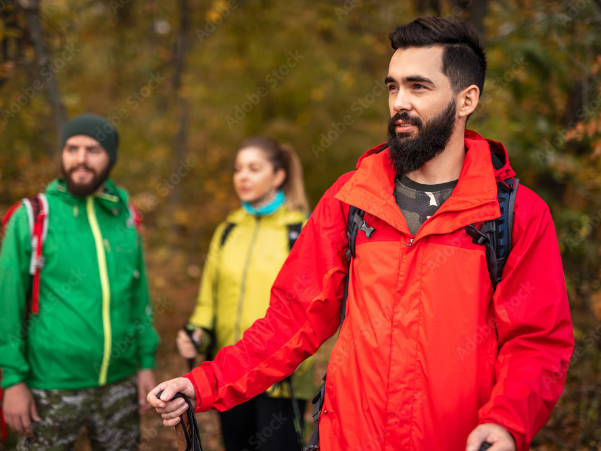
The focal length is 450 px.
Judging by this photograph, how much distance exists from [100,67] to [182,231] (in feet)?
15.3

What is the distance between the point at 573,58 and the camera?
13.3 ft

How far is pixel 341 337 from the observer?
6.46ft

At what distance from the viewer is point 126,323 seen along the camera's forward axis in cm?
330

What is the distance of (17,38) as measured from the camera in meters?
5.30

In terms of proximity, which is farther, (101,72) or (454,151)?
(101,72)

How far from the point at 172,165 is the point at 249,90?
251cm

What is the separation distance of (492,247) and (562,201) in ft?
22.5

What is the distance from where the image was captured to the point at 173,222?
32.4 feet

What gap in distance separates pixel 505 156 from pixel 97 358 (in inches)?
109

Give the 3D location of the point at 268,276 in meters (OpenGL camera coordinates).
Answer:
(-0.24, -0.37, -3.34)

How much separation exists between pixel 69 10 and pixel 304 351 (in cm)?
734

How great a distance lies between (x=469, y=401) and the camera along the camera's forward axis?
5.67 feet

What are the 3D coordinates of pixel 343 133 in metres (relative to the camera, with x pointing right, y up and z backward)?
(0.99, 2.10, -10.33)

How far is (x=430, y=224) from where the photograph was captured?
5.91 feet

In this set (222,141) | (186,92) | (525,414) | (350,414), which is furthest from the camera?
(222,141)

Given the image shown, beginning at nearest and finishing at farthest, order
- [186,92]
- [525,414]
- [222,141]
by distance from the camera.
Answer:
[525,414], [186,92], [222,141]

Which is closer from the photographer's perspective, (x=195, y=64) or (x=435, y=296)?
(x=435, y=296)

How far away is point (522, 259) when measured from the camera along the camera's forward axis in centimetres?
172

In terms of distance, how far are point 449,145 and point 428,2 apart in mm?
5245

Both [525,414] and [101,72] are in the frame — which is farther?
[101,72]

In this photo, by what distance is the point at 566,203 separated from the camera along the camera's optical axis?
7540 mm

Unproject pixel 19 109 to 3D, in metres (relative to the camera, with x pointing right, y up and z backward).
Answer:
(-3.25, 1.33, -5.24)
